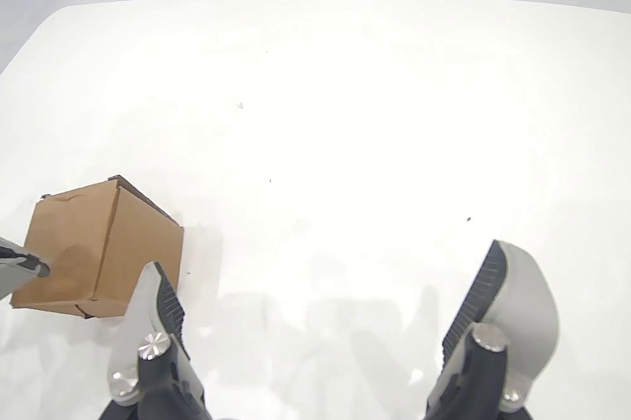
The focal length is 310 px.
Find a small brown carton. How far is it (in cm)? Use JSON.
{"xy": [95, 254], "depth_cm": 19.6}
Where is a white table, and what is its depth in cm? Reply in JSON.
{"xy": [403, 113], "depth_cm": 28.6}
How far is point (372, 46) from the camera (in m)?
0.322
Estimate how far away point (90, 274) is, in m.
0.191
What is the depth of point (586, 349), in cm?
19.2
